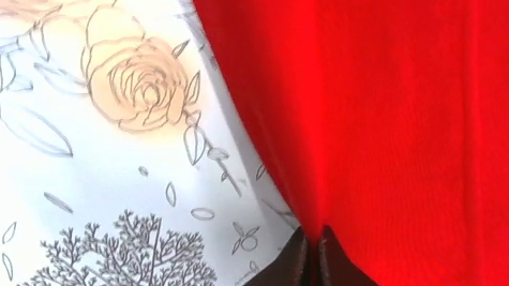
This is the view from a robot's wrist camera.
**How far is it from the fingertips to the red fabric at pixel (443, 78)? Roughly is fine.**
7 cm

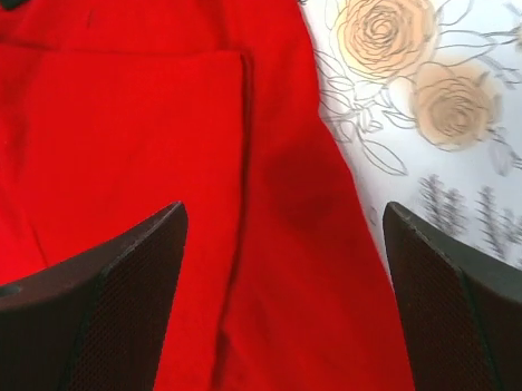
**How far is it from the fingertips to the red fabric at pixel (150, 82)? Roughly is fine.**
10 cm

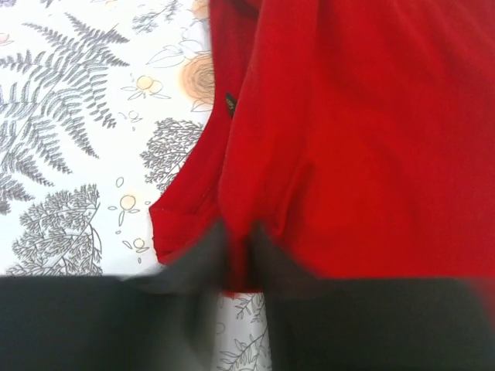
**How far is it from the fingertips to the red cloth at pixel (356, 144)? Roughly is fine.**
9 cm

